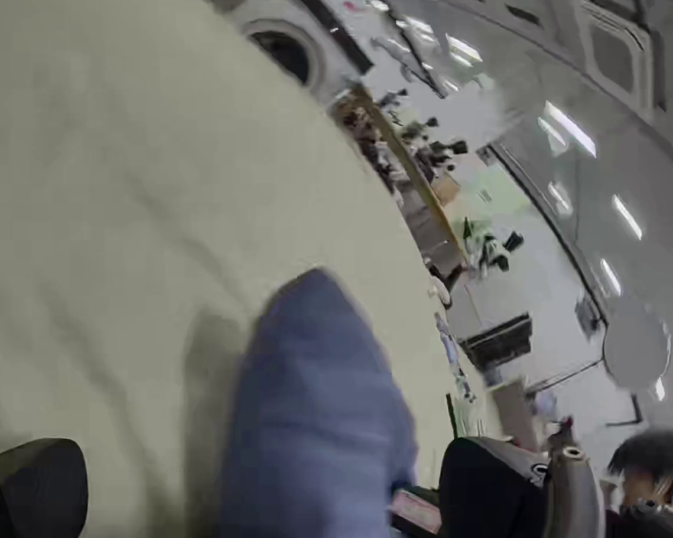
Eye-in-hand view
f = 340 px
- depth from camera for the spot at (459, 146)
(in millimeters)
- 4416 millimeters
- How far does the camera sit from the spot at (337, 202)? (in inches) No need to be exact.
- 21 inches
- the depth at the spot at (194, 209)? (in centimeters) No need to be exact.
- 20 centimeters
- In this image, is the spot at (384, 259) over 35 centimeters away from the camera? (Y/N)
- Y
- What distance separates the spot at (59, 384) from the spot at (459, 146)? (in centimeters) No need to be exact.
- 503 centimeters
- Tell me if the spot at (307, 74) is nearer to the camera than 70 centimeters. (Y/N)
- N
